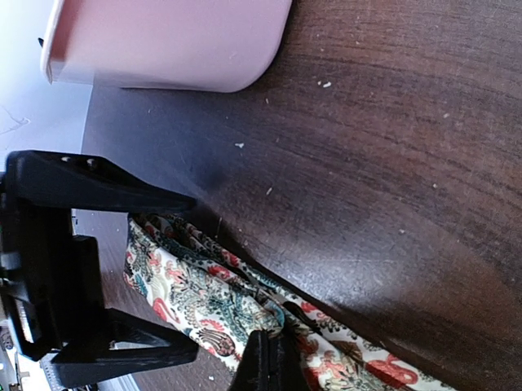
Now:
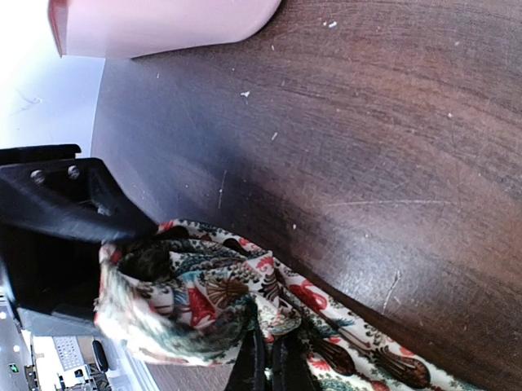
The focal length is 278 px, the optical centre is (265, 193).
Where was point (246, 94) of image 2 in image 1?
[241, 145]
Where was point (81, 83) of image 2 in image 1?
[69, 105]
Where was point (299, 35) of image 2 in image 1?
[294, 92]
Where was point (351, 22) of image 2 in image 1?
[345, 84]
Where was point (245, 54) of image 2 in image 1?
[239, 103]
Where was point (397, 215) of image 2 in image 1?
[383, 273]
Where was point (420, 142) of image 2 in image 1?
[406, 210]
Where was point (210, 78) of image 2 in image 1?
[204, 123]
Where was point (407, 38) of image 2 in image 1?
[399, 107]
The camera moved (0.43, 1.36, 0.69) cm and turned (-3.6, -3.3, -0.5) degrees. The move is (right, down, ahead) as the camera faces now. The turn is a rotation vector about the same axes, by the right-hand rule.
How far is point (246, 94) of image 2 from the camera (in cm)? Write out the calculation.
Match in image 1: (241, 145)
Lens distortion: too large to triangulate
Estimated depth ≈ 11.3 cm
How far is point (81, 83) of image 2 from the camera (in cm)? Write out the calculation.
Match in image 1: (69, 105)
Lens distortion: too large to triangulate
Estimated depth ≈ 44.8 cm
